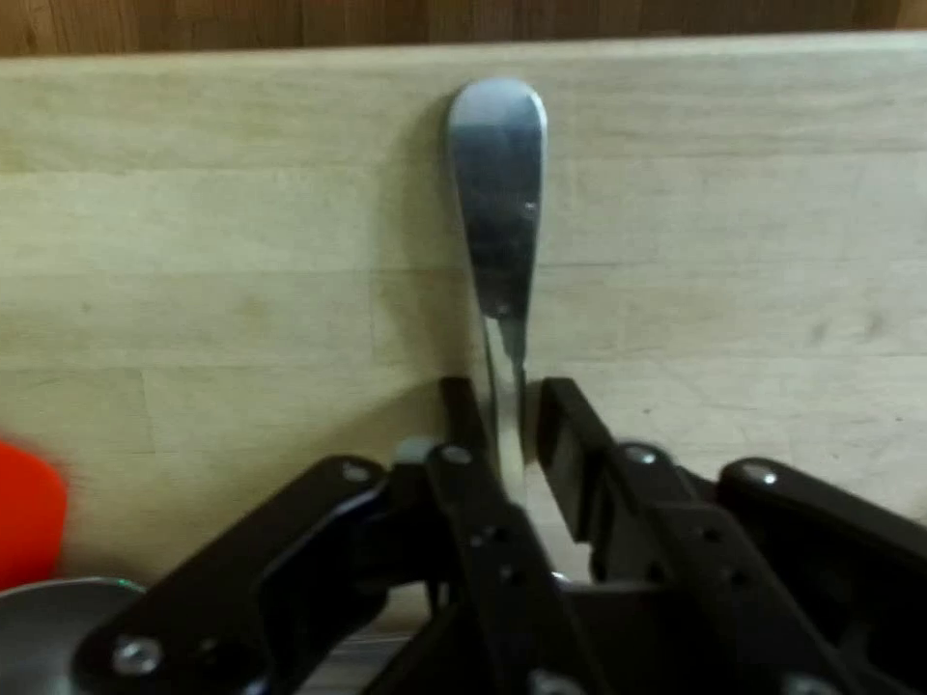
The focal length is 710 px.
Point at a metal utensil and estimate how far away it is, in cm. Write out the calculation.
Position in the image: (500, 281)
Endpoints: (496, 78), (496, 455)
Size in pixels = 455 - 78 = 377 px
True size: about 8.6 cm
Distance = focal length * true size / size in pixels = 710 * 8.6 / 377 = 16.2 cm
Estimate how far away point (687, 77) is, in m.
0.14
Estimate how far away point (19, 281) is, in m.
0.16
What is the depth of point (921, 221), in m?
0.15
